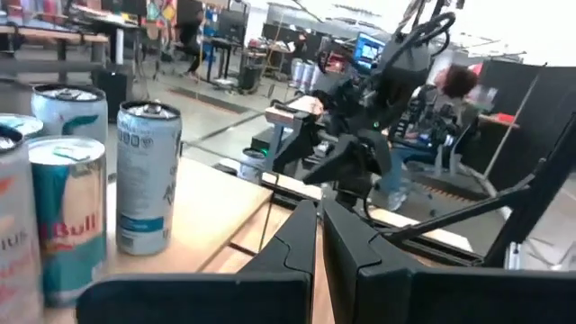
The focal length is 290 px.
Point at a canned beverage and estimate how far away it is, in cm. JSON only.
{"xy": [148, 120], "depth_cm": 25.8}
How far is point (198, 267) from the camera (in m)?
0.32
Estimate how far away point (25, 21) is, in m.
2.64
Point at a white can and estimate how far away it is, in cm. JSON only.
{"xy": [253, 161], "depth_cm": 63.0}
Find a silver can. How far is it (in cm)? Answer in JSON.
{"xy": [68, 106], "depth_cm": 25.1}
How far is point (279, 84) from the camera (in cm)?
527.2
